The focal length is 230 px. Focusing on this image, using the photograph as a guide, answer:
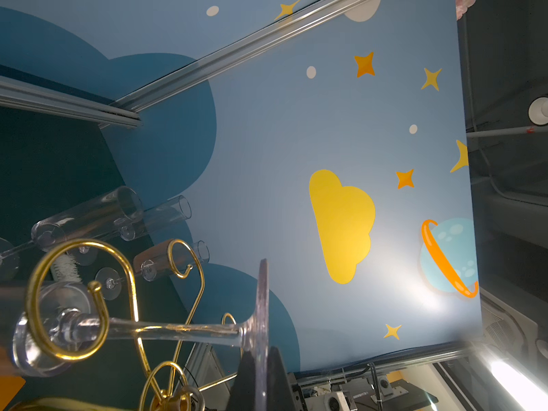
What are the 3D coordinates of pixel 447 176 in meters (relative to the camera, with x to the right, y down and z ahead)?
(0.488, -0.071, 0.700)

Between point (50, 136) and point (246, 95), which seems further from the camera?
point (246, 95)

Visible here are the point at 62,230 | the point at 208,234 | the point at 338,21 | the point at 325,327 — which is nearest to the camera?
the point at 62,230

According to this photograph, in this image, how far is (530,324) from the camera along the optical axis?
2.104m

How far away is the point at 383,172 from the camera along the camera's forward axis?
2.289 ft

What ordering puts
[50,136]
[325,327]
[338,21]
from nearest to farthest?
[50,136] → [338,21] → [325,327]

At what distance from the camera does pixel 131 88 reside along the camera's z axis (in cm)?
59.5

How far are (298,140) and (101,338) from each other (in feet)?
2.114

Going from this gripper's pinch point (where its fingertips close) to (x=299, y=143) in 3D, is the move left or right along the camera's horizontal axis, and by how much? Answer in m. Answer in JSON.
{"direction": "right", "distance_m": 0.078}

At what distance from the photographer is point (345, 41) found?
0.630m

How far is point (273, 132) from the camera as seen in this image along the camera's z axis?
67.4 cm

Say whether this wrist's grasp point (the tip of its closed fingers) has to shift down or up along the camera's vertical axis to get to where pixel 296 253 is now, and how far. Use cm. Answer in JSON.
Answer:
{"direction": "down", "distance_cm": 9.0}

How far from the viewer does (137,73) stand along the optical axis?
1.784 ft

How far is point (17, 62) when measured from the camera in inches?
14.24

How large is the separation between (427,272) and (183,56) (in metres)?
0.901

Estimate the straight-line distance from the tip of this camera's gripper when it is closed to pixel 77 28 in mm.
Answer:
494

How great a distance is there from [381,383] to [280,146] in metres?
0.855

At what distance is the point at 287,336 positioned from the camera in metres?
0.817

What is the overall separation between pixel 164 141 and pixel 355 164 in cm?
56.2

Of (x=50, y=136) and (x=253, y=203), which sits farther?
(x=253, y=203)

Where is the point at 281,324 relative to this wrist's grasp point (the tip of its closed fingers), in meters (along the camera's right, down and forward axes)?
(0.033, 0.346, 0.719)

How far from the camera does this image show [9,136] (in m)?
0.387

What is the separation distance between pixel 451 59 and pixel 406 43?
119 mm

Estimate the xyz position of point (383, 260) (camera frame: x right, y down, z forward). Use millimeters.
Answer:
(348, 170, 755)

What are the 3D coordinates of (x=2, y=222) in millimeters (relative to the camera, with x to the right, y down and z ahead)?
(-429, 22, 333)

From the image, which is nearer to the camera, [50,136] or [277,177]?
[50,136]

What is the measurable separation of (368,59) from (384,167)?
0.263m
